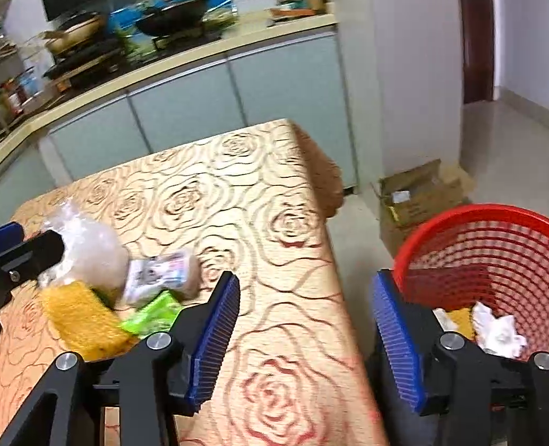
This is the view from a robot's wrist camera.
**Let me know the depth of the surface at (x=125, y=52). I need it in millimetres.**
1327 mm

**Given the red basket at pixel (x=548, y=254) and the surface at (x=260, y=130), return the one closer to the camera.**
The red basket at pixel (x=548, y=254)

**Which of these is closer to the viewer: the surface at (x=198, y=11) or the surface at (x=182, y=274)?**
The surface at (x=182, y=274)

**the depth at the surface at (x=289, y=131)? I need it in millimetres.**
504 mm

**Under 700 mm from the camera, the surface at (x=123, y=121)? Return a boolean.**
False

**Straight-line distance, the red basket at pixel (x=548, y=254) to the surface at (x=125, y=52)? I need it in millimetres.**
1717 mm

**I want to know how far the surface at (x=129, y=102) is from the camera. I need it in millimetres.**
989 mm

